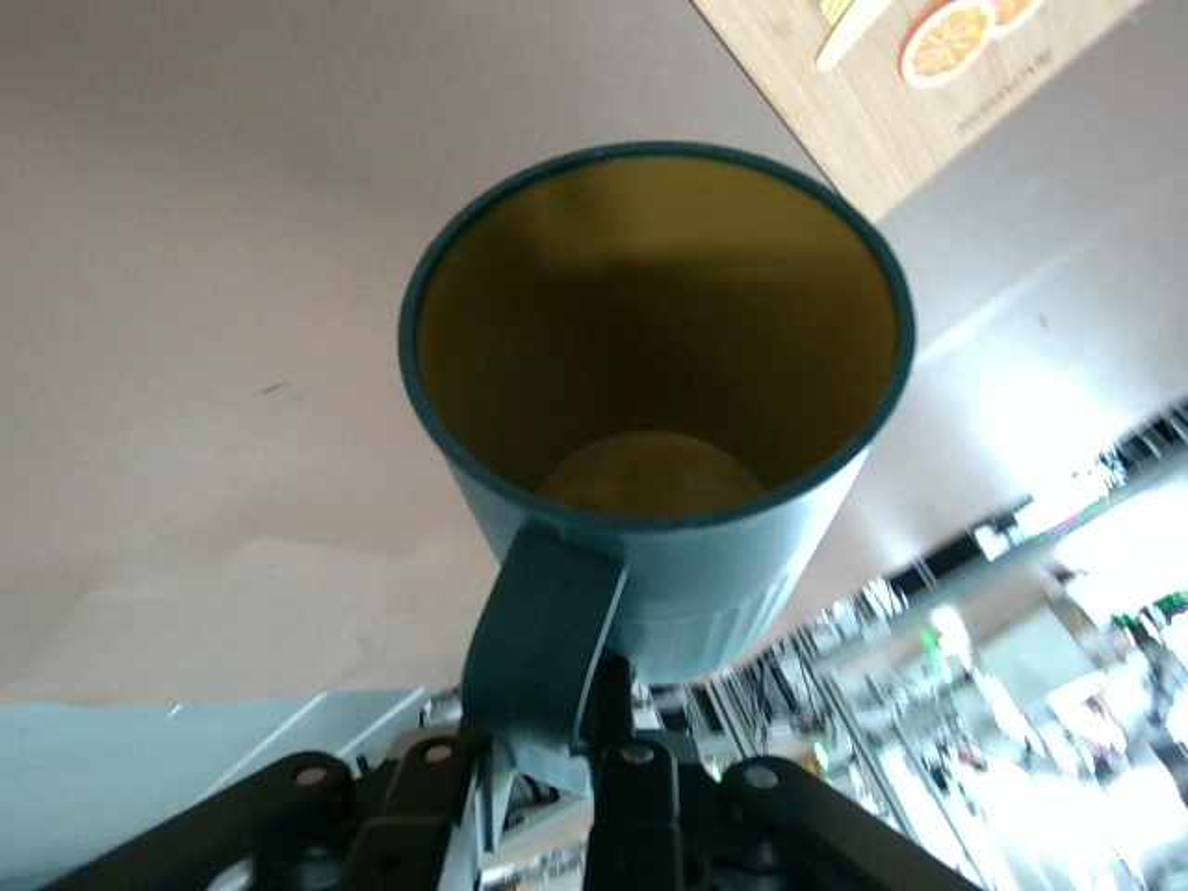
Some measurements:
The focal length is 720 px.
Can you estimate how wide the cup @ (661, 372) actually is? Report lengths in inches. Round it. 3 inches
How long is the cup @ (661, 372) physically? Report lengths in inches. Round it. 4 inches
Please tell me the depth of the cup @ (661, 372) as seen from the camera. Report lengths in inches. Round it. 7 inches
